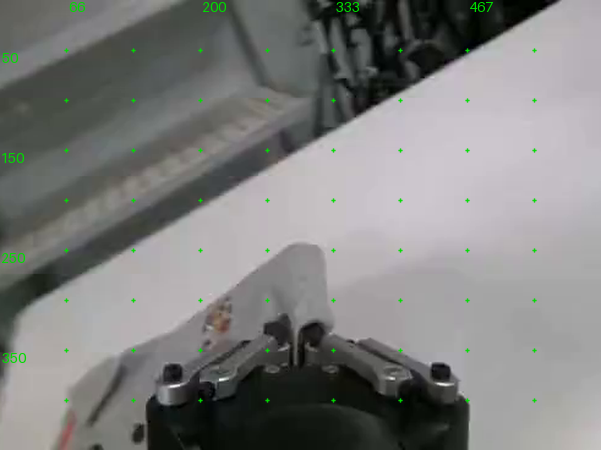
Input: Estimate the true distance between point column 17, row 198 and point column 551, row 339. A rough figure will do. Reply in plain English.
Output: Somewhere around 1324 millimeters.
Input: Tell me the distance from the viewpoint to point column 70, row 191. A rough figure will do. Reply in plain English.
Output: Estimated at 1128 millimeters.
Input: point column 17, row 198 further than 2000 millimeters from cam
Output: Nope.
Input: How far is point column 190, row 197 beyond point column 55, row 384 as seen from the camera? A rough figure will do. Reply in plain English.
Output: My estimate is 929 millimeters.
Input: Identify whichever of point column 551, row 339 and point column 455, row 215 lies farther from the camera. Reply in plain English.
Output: It's point column 455, row 215.
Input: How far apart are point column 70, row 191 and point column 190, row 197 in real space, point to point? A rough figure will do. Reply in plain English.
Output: About 371 millimeters, straight-line.
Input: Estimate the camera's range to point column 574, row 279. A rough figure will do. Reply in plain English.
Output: It's about 332 millimeters away.
